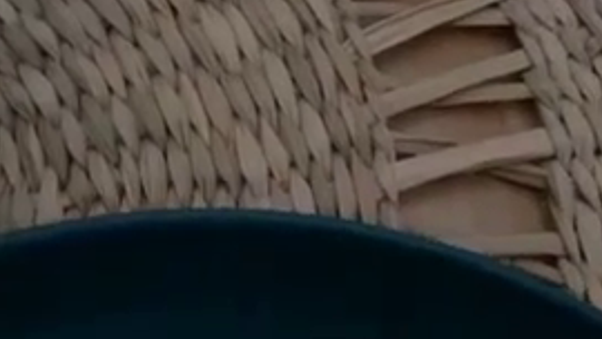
the spot at pixel column 250, row 12 camera distance = 148 mm
the spot at pixel column 476, row 27 vs the spot at pixel column 540, row 320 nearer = the spot at pixel column 540, row 320
depth of the spot at pixel column 509, row 81 = 149 mm
lens-to-spot at pixel column 70, row 88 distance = 136 mm
estimated depth of the spot at pixel column 518, row 159 = 141 mm
viewer distance to the spot at pixel column 27, row 195 = 126 mm
